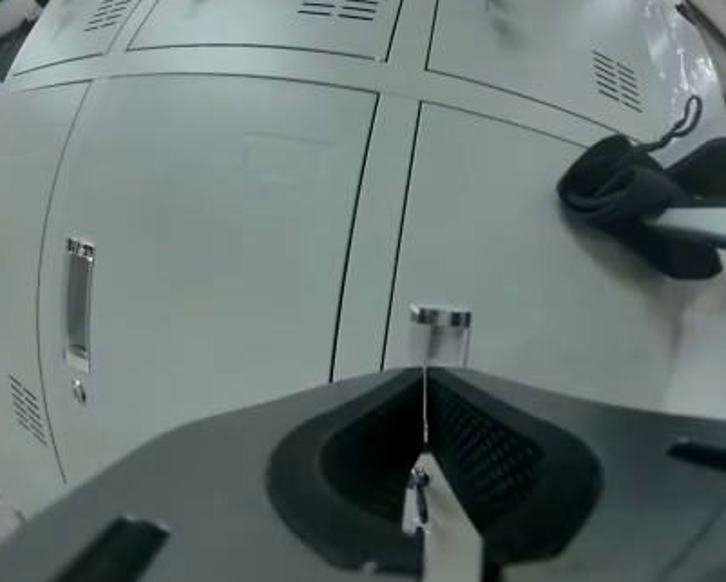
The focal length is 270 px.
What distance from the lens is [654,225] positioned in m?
0.128

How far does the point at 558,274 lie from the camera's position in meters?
0.172

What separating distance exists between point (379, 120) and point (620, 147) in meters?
0.168

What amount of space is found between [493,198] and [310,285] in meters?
0.138

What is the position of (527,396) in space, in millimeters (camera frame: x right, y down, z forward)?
(51, 36, 78)

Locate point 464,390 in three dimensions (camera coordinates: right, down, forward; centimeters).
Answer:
(3.4, 3.6, 9.1)

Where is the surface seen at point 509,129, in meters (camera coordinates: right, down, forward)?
(0.109, -0.120, 0.162)

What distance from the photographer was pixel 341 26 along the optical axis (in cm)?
15.7

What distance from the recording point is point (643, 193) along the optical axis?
0.351 ft

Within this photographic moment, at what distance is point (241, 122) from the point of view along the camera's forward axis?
0.551 ft

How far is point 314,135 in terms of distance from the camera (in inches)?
6.59

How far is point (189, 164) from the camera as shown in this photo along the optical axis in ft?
0.565

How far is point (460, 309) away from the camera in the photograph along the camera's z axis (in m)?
0.177

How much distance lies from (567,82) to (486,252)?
0.612ft

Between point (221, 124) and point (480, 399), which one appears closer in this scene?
point (480, 399)

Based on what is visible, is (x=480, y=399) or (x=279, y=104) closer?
(x=480, y=399)

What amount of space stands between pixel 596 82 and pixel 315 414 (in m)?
0.336

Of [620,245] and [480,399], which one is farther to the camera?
[620,245]

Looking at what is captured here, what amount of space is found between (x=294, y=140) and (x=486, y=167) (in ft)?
0.451

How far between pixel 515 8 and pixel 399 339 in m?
0.324

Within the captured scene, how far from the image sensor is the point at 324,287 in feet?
0.582
